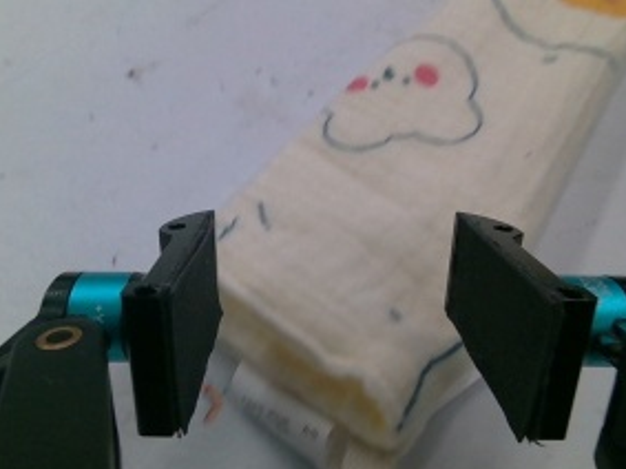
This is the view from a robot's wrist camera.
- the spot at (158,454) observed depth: 12.0 centimeters.
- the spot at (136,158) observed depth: 17.1 centimeters.
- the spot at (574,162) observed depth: 16.8 centimeters.
